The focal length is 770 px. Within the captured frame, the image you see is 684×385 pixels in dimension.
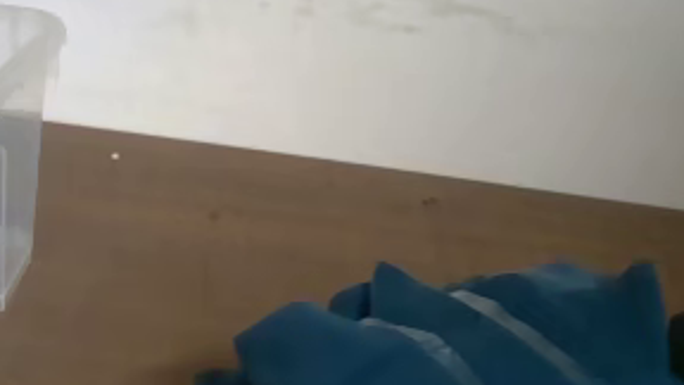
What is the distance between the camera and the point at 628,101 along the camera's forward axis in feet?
2.051

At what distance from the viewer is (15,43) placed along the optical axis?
38.9cm

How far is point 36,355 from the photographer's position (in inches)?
14.26

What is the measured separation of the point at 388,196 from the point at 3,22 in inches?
12.33

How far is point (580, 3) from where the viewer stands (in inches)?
23.19

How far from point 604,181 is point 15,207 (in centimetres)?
47.1

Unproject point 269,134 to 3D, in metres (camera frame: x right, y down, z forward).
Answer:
(-0.061, -0.047, 0.633)

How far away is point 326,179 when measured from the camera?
1.999 feet

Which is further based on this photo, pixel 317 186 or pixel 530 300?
pixel 317 186

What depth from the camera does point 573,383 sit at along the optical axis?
0.324m

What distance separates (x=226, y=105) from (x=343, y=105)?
93 millimetres

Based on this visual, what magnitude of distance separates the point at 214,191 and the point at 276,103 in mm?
104

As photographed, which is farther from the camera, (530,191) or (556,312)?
(530,191)

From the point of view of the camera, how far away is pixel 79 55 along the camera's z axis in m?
0.599

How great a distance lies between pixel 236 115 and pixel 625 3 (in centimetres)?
29.9

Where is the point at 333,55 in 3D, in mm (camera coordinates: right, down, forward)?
(-8, -105, 605)

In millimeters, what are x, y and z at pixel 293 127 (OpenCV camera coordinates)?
(-41, -52, 630)

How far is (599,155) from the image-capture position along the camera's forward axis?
0.647 meters

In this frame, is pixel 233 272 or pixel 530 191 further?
pixel 530 191

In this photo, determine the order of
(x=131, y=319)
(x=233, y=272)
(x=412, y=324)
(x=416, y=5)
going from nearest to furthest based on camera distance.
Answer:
(x=412, y=324), (x=131, y=319), (x=233, y=272), (x=416, y=5)

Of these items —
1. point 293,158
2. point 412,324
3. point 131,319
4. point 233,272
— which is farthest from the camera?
point 293,158

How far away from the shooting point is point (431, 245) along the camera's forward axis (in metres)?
0.542

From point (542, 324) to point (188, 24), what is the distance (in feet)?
1.186
